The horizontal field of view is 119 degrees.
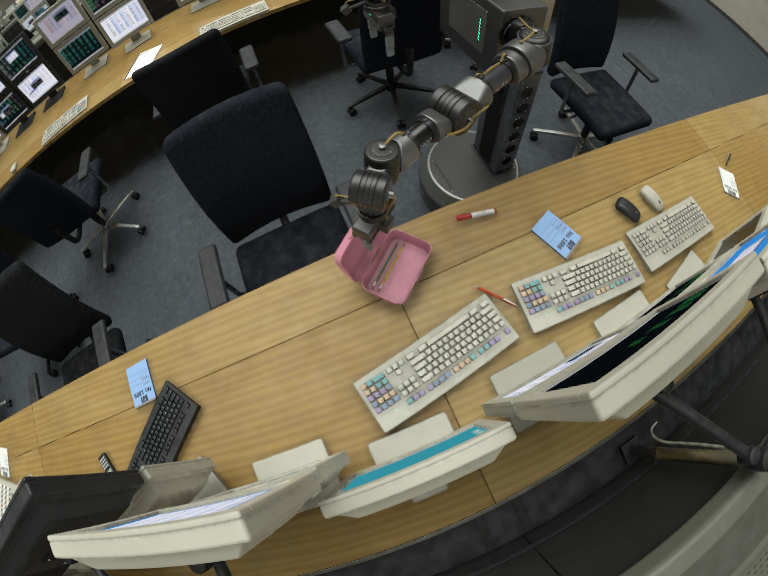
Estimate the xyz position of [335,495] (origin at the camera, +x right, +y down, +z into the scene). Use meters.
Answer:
(-0.085, 0.362, 0.569)

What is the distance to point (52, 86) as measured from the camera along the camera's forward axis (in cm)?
171.8

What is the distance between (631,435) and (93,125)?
4.434 m

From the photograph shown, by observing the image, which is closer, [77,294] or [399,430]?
[399,430]

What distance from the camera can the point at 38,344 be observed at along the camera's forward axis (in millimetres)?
1164

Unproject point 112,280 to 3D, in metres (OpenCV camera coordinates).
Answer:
(-1.860, -0.051, 2.048)

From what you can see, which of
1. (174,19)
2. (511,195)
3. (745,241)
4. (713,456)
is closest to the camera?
(713,456)

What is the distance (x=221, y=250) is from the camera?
79.89 inches

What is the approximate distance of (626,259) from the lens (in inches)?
40.11

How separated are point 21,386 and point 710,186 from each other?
455.3 centimetres

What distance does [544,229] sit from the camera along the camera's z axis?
1.093 metres

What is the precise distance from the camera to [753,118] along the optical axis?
4.085ft

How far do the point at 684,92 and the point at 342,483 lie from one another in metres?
3.944

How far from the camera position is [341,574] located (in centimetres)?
84.2

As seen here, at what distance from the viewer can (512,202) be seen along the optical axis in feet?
3.753

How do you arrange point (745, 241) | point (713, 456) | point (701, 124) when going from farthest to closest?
1. point (701, 124)
2. point (745, 241)
3. point (713, 456)

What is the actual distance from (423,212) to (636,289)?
1231 millimetres

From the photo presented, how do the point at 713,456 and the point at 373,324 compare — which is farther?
the point at 373,324

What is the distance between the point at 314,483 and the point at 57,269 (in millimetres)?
3036

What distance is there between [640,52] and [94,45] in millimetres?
4720

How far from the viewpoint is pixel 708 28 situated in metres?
2.723

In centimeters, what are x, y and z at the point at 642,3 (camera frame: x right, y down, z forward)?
(327.5, -360.4, 283.4)

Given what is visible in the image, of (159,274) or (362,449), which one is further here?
(159,274)
